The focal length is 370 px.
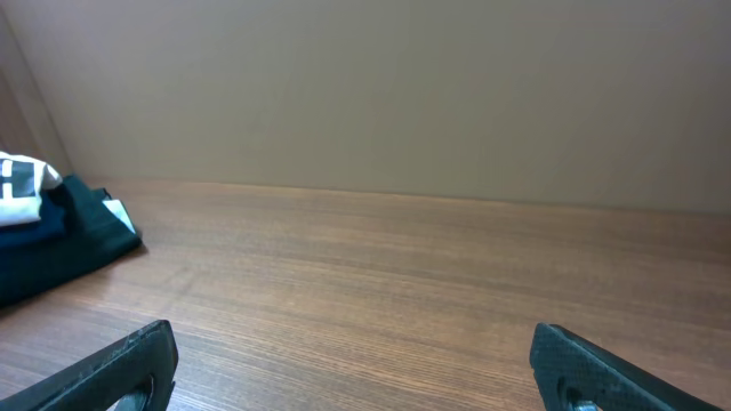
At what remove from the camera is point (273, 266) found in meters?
0.471

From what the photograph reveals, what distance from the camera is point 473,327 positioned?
13.78 inches

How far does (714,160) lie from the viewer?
0.476m

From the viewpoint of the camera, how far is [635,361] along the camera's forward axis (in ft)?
0.991

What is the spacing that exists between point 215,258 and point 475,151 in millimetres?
411

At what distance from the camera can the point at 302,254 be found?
1.621 ft

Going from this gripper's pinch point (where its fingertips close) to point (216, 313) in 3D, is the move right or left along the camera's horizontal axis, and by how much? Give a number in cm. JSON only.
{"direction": "left", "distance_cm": 15.7}

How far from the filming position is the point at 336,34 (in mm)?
568

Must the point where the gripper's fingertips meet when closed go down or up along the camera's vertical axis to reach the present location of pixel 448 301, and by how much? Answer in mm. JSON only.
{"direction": "down", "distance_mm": 67}

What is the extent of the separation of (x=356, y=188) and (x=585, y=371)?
1.981 ft

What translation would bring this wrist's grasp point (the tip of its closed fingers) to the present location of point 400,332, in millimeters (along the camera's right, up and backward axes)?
(36, -87, -257)

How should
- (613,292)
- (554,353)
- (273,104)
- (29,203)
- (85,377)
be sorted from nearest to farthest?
1. (85,377)
2. (554,353)
3. (613,292)
4. (29,203)
5. (273,104)

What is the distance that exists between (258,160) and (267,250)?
271 mm

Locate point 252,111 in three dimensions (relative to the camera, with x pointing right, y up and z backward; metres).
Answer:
(-0.200, 0.170, -0.678)

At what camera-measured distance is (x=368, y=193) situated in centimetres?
66.2

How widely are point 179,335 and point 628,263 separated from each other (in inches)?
19.53

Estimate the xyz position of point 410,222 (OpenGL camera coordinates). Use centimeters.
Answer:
(7.2, -2.6, -55.0)

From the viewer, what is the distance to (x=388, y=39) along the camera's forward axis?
545mm

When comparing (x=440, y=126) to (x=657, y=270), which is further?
(x=440, y=126)

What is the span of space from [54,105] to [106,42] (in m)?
0.263

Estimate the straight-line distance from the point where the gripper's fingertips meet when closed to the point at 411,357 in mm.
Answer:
253

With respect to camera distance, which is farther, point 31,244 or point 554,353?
point 31,244

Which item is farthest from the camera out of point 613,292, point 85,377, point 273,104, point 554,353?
point 273,104

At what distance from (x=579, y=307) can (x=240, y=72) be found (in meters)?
0.619

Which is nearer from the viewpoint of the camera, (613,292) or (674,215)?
(613,292)

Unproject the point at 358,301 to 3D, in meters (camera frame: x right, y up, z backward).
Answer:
(-0.004, -0.105, -0.398)

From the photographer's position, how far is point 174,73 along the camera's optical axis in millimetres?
703
